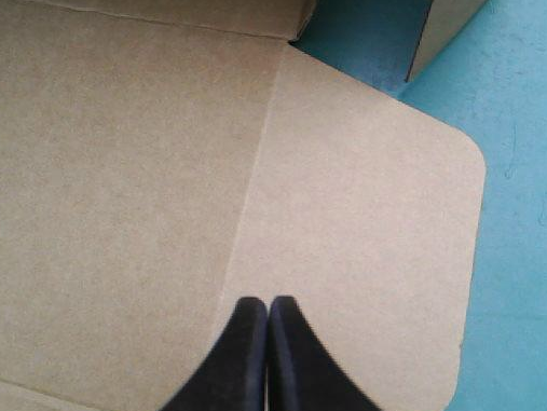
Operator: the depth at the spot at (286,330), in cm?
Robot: 10.1 centimetres.
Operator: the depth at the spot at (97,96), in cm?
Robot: 25.4 centimetres.
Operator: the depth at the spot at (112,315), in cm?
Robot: 22.6 centimetres.
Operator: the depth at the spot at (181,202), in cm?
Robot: 23.8 centimetres.
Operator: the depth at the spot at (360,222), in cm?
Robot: 23.2 centimetres.
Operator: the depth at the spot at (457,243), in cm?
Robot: 22.7 centimetres.
